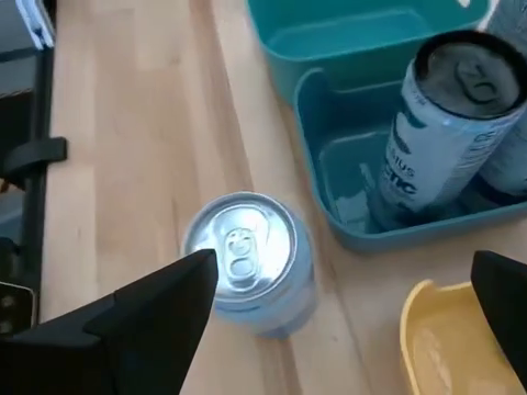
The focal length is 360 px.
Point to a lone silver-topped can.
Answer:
column 248, row 263
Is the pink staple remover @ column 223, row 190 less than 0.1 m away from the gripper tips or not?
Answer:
can't see any pink staple remover
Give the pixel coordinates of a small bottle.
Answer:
can't see any small bottle
